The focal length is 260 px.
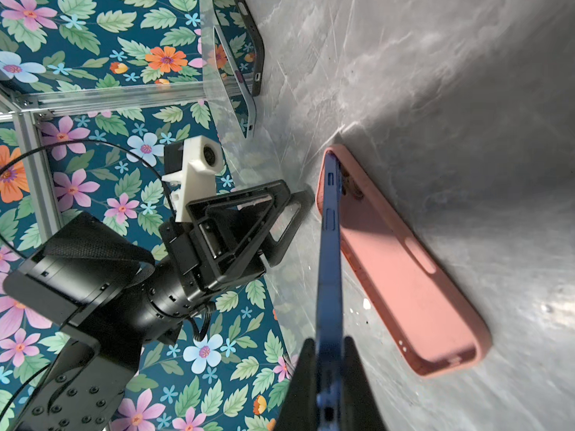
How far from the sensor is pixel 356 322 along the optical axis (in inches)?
9.85

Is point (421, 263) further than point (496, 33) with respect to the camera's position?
Yes

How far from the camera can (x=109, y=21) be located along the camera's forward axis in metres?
0.529

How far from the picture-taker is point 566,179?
0.234 feet

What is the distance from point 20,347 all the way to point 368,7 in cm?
82.7

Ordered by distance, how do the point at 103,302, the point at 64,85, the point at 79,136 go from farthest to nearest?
the point at 79,136
the point at 64,85
the point at 103,302

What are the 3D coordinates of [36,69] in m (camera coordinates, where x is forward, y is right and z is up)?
(0.594, -0.499, 0.278)

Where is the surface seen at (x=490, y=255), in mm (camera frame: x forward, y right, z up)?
(103, 90, -17)

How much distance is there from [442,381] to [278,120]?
0.263 m

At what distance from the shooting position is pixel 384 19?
0.394 ft

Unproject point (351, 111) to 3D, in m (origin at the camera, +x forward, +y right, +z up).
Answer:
(0.165, 0.044, 0.066)

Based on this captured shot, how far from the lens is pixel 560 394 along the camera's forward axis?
0.302ft

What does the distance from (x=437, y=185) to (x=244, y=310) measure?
68.6cm

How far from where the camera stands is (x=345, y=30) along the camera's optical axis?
0.487 feet

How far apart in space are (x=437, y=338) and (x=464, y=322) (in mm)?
31

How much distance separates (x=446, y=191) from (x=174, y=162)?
236 millimetres

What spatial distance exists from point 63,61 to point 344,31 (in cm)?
68.2

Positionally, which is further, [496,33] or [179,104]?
[179,104]

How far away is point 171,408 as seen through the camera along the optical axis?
0.661m

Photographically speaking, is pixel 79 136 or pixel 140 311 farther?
pixel 79 136

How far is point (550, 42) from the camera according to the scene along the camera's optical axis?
2.57 inches

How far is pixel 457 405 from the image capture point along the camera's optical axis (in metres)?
0.151

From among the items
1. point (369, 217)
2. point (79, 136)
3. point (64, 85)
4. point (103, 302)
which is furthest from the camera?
point (79, 136)
